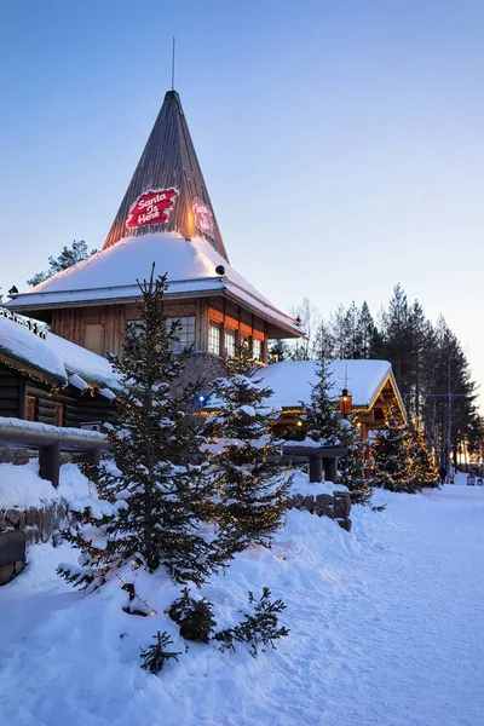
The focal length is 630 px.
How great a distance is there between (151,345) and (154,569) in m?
1.79

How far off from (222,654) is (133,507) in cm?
124

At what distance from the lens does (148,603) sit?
4.53 metres

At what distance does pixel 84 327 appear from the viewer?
24.4 meters

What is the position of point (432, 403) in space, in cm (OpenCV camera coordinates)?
(1556, 331, 5134)

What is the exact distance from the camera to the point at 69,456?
9.54 m

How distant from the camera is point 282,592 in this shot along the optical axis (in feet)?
22.2

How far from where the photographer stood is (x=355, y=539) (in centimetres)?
1057

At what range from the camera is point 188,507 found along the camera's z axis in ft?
16.1

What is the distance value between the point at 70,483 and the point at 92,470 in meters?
2.62

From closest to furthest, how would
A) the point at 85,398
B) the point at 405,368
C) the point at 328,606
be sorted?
the point at 328,606, the point at 85,398, the point at 405,368

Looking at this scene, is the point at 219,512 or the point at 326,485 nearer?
the point at 219,512

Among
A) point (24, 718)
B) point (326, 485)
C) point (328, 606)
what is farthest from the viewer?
point (326, 485)

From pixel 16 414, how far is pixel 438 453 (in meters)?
50.5

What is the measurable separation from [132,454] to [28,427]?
4.51ft

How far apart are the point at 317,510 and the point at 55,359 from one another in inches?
206

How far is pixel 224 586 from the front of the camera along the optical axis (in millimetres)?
6211

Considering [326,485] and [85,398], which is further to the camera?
[85,398]

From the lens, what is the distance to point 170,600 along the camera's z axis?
14.9 ft

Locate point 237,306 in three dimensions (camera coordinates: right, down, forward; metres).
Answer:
(-0.17, -2.30, 25.66)

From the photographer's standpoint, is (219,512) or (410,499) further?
(410,499)

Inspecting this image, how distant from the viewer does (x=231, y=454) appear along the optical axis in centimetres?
869

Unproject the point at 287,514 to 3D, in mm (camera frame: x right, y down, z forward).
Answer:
(699, 2340, 9688)
